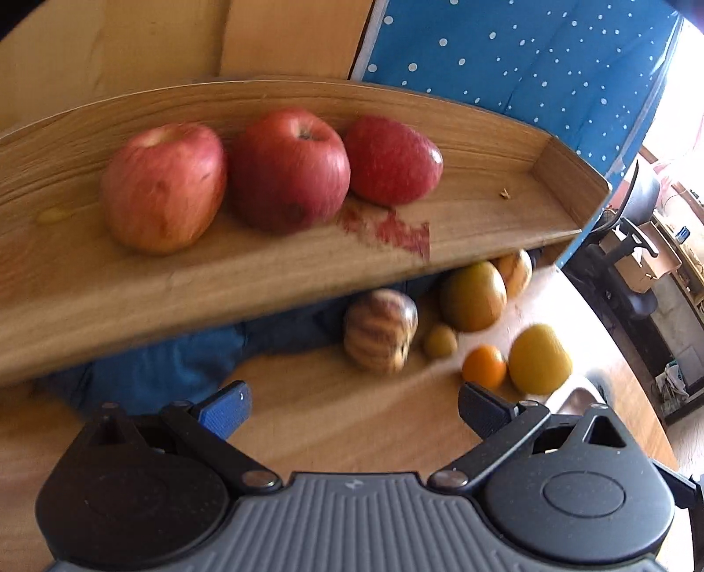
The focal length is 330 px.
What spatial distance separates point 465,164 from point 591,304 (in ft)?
5.469

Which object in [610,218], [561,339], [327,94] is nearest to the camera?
[327,94]

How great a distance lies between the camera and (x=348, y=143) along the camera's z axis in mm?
190

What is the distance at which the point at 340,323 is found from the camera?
0.214 m

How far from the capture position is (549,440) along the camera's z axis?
78 mm

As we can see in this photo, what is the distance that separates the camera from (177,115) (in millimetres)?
142

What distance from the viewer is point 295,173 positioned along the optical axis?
0.145 meters

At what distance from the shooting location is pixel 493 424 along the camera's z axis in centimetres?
10.0

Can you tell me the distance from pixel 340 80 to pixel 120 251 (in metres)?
0.176

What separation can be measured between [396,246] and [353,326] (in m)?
0.056

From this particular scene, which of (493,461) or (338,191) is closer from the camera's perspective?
(493,461)

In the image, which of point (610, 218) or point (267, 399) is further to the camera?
point (610, 218)

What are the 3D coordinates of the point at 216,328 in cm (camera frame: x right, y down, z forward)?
(-6.9, 1.2, 15.3)

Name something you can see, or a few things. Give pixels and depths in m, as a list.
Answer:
- wooden shelf (484, 220): 0.255 m

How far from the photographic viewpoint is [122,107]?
0.392ft

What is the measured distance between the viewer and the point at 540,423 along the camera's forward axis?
7.7 cm

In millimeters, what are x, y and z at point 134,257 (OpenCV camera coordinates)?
(-115, -24, 140)

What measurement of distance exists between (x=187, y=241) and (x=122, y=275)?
40 mm
